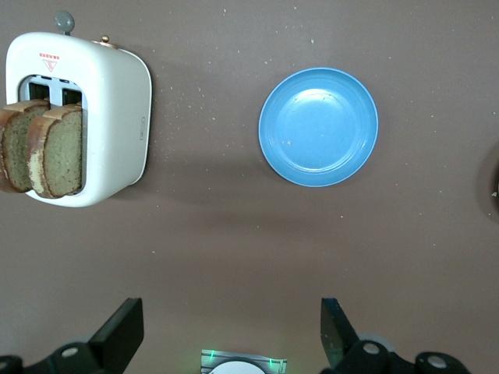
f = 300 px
Cropping away the half of the image without the white toaster, which half would be kept, left or right?
[A] left
[B] right
A

After a vertical flip (top swapped with bottom), which half of the image would the white toaster be in, left or right?
[A] right
[B] left
B

